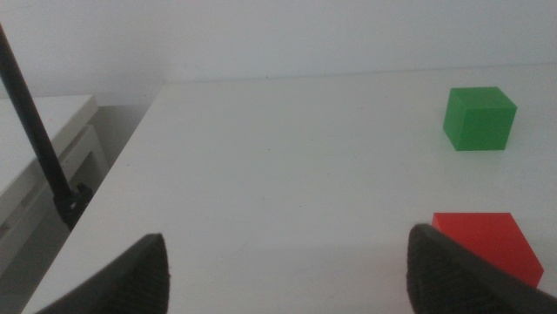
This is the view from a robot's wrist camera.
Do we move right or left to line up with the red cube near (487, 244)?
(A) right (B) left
A
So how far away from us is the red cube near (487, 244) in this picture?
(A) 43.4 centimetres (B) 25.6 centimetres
B
